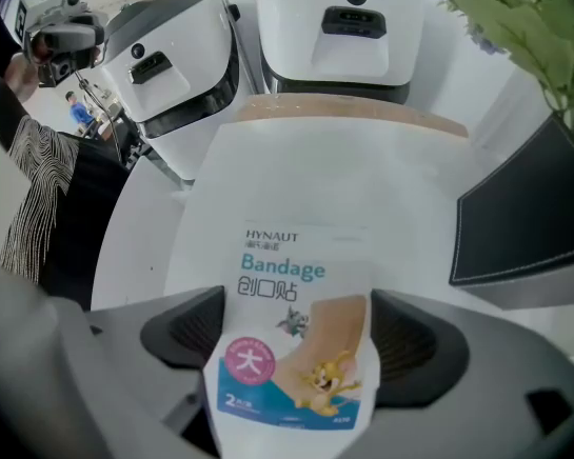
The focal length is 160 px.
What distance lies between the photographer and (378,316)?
71 mm

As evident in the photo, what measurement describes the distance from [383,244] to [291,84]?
1.773 ft

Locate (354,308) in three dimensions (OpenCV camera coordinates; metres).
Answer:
(0.043, 0.052, 0.093)

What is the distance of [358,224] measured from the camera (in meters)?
0.117

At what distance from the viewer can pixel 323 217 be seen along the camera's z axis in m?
0.124

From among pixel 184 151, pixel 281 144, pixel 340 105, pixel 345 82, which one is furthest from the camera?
pixel 184 151

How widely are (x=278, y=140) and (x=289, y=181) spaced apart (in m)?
0.059

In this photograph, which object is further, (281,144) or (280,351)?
(281,144)

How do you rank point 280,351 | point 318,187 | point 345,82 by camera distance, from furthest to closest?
1. point 345,82
2. point 318,187
3. point 280,351

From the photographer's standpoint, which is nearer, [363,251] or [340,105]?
[363,251]

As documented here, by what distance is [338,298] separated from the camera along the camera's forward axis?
97mm

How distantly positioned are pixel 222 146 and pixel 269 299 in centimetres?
17.2

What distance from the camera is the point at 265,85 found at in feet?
1.459

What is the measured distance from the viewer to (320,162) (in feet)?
0.463

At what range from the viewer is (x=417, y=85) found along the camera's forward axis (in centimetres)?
36.0

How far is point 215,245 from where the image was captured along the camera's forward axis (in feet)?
0.426

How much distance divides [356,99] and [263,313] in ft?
1.442

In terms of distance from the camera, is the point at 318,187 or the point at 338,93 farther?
the point at 338,93

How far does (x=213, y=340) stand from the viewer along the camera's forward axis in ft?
0.231

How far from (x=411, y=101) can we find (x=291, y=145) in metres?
0.703

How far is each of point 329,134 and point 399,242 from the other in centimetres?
13.2

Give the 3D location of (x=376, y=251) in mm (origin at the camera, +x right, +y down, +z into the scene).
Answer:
(67, 17, 109)

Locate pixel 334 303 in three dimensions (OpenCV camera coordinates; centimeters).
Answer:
(3.0, 4.9, 9.7)
